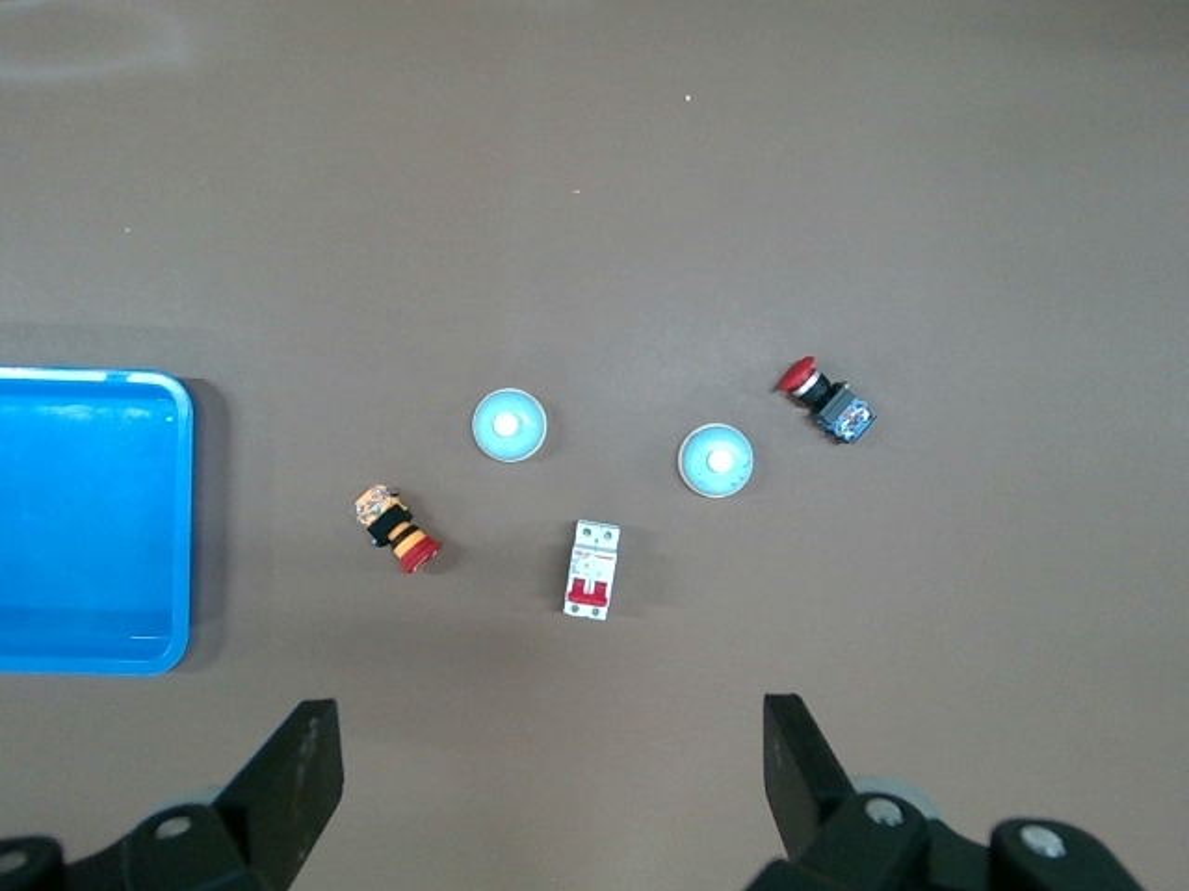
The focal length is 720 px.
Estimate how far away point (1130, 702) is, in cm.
62.6
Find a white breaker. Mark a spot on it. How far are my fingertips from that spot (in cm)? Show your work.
Where the fingertips would meet: at (551, 710), depth ≈ 16.4 cm
White breaker: at (597, 539), depth ≈ 59.0 cm
Ahead = object depth - fingertip depth = 59.0 - 16.4 = 42.6 cm
Right of the fingertips ≈ 1.0 cm
Down from the fingertips ≈ 1.5 cm
Straight-line distance = √(ahead² + right² + down²) = √(42.6² + 1.0² + 1.5²) = 42.6 cm
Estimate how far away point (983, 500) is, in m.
0.627
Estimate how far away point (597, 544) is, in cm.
58.8
